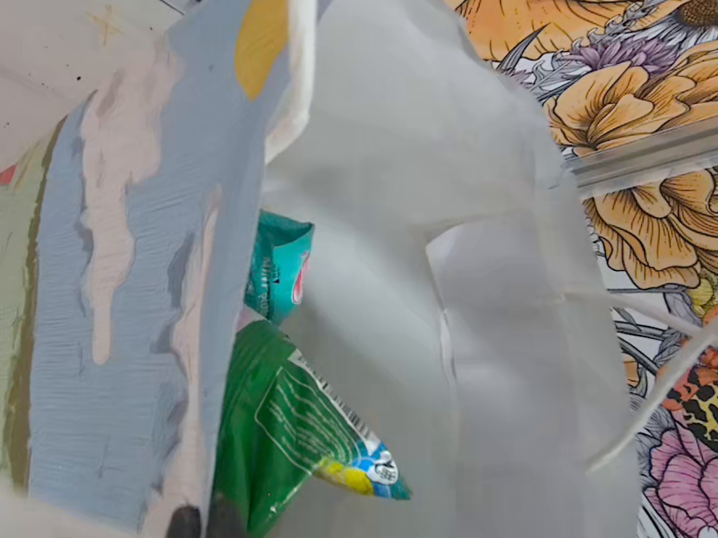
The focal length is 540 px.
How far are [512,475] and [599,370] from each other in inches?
1.86

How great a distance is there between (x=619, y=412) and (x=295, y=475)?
4.95 inches

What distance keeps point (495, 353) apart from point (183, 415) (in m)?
0.166

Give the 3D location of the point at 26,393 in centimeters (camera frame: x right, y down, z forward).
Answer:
(-10.0, 3.6, 14.6)

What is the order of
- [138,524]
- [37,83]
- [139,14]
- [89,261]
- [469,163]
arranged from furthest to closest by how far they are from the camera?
[139,14] > [37,83] > [469,163] > [89,261] > [138,524]

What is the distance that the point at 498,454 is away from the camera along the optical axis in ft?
0.766

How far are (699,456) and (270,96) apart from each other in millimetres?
729

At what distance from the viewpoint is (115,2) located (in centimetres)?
38.0

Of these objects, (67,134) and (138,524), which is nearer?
(138,524)

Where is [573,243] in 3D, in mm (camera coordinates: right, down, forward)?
(75, -10, 232)

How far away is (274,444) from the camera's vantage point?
15.5 cm

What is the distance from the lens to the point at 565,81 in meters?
0.650

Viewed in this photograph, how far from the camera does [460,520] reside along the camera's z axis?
0.230 meters

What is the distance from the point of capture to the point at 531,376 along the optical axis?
0.235 meters

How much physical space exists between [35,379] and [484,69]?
16.8 cm

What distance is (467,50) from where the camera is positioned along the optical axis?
18.2 cm

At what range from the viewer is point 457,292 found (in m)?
0.249

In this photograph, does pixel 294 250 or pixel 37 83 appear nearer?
pixel 294 250

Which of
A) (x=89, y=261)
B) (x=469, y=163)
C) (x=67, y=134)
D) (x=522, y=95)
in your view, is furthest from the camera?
(x=469, y=163)

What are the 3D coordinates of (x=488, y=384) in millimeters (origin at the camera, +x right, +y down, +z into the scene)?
(47, 42, 242)

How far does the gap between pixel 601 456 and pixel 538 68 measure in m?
0.493

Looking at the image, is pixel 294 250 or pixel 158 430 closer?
pixel 158 430

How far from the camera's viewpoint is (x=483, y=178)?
230mm
